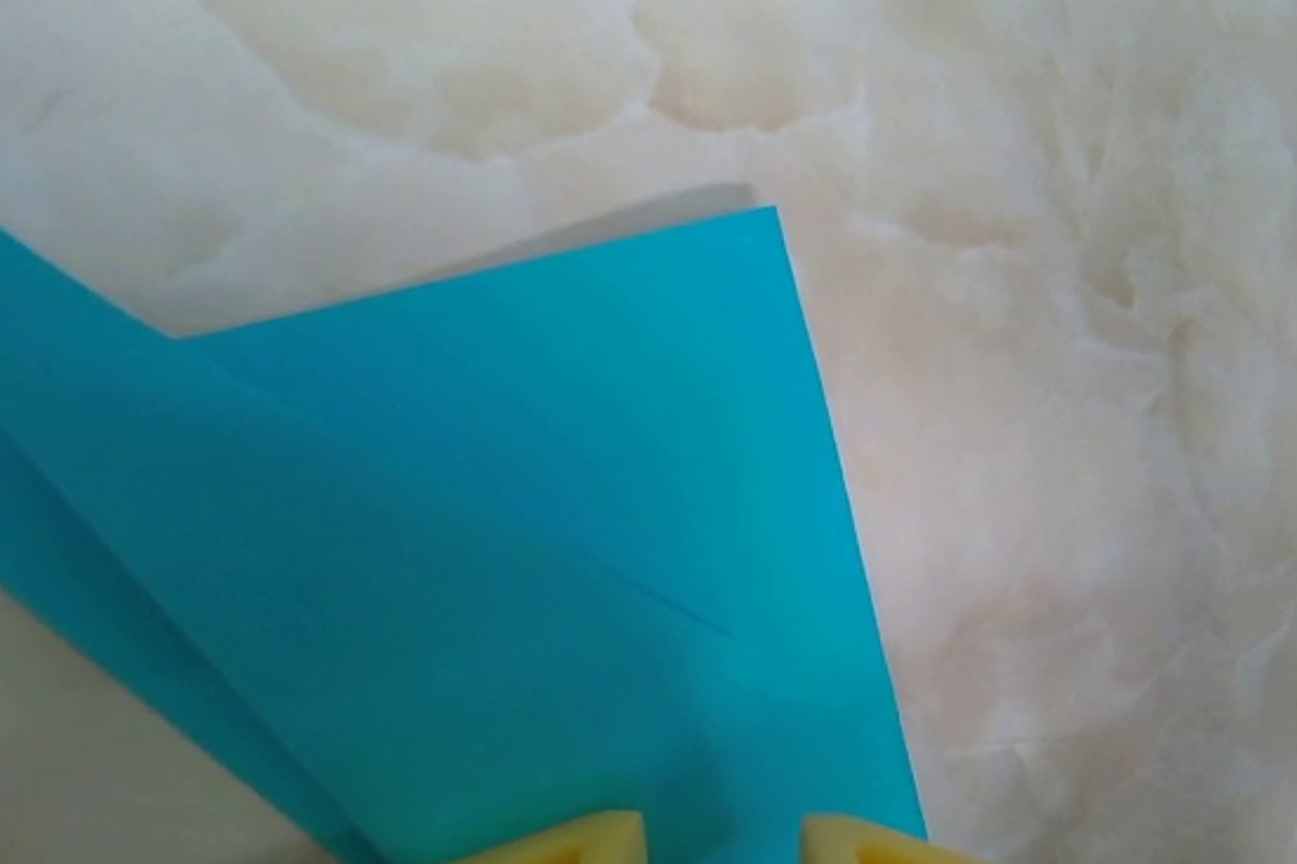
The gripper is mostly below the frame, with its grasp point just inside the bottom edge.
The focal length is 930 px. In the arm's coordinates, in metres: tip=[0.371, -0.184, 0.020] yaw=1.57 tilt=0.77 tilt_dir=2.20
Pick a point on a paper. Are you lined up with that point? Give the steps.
Paper: at (481, 556)
Spot straight below the gripper: (688, 837)
Error right in the picture ≈ -0.023 m
Error up in the picture ≈ 0.031 m
Picture right, in the arm's axes = (cos(yaw), sin(yaw)) = (cos(1.57), sin(1.57)) = (0.001, 1.000)
Picture up, in the arm's axes = (-sin(yaw), cos(yaw)) = (-1.000, 0.001)
Move = error right * picture right + error up * picture up = -0.023 * (0.001, 1.000) + 0.031 * (-1.000, 0.001) = (-0.031, -0.023) m
New position = tip + move = (0.371, -0.184) + (-0.031, -0.023) = (0.340, -0.207) m
Length of the move = sqrt((-0.031)^2 + (-0.023)^2) = 0.039 m
Lined up (within 0.02 m)? 0.039 >= 0.02, so no
